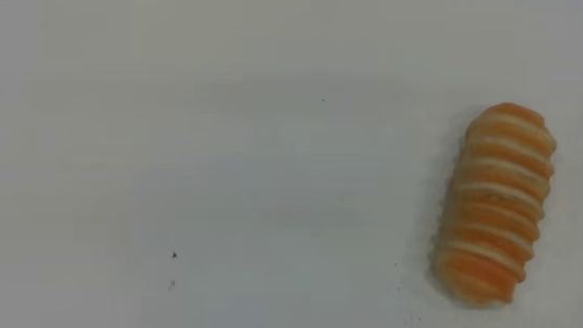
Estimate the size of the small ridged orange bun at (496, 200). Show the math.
Actual span ≈ 14.6 cm
Opposite edges: (471, 305), (520, 106)
Span in the image = √((520 − 471)² + (305 − 106)²) = 205 px
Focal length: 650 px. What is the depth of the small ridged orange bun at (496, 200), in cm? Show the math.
Depth = focal length × actual span / span in the image = 650 × 14.6 / 205 = 46.3 cm
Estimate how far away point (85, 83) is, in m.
0.496
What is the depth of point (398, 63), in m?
0.507
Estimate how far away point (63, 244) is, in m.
0.451
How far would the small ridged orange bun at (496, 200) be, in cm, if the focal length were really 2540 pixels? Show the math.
Depth = focal length × actual span / span in the image = 2540 × 14.6 / 205 = 180.9 cm
